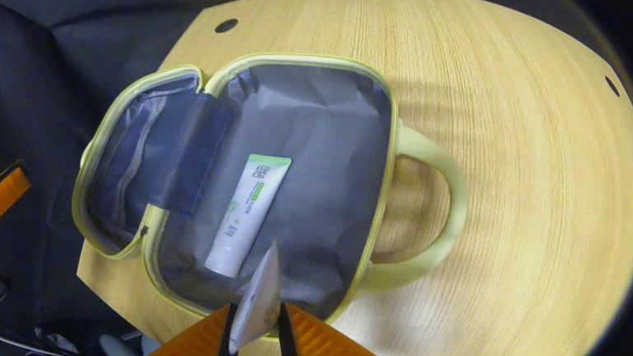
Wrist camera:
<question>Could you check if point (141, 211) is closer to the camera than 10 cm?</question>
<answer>No</answer>
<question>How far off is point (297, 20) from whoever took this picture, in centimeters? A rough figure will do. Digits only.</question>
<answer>42</answer>
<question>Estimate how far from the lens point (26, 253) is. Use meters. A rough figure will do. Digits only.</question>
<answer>0.48</answer>
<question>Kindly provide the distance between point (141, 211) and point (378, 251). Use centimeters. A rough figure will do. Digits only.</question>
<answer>32</answer>
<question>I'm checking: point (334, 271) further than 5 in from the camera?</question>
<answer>Yes</answer>
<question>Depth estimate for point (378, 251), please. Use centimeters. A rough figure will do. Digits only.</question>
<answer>27</answer>
